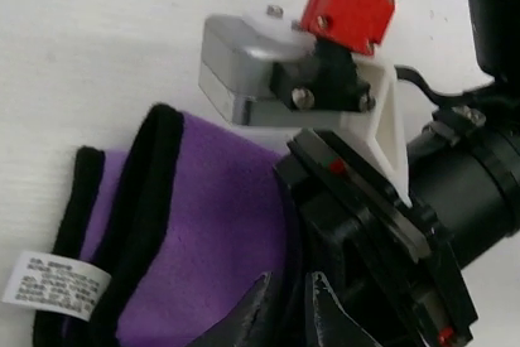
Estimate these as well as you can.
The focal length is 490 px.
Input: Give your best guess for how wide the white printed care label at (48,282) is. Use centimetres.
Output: 2.1 cm
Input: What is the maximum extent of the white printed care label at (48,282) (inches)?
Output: 1.4 in
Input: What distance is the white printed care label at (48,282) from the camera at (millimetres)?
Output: 193 mm
